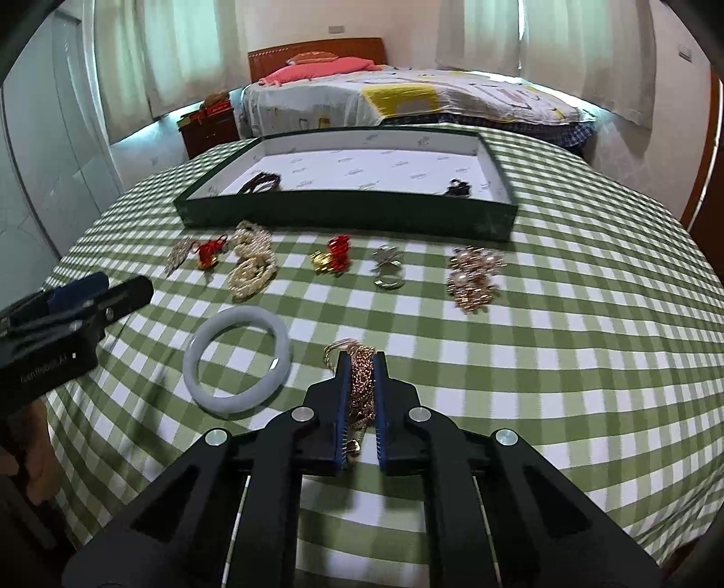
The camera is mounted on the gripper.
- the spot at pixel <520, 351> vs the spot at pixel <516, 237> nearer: the spot at pixel <520, 351>
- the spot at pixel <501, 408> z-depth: 0.117 m
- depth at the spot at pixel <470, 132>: 0.313 m
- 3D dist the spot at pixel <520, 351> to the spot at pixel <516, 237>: 0.113 m
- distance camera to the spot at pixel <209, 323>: 0.159 m
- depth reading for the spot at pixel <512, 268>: 0.182 m
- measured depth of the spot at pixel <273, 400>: 0.130 m
